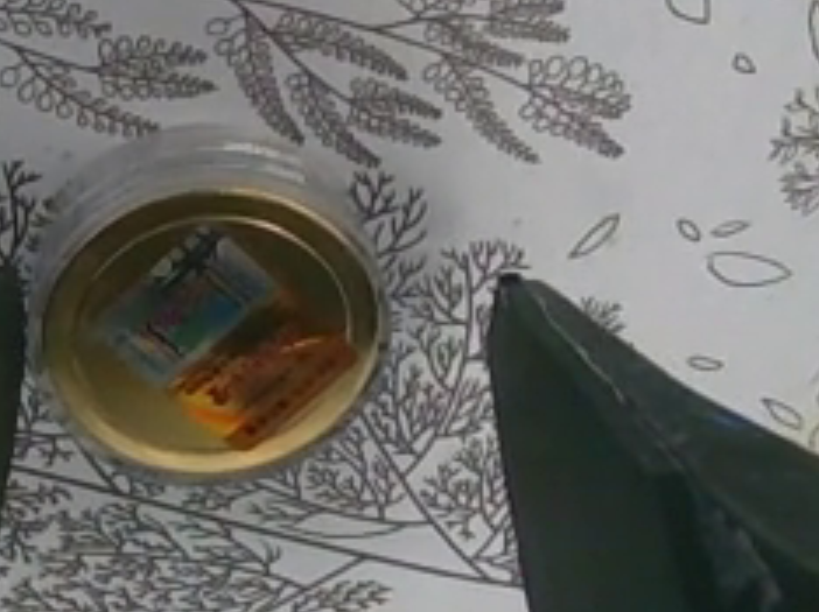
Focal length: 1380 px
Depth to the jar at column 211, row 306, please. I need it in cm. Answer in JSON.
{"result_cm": 14.5}

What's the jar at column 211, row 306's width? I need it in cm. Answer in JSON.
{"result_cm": 3.8}

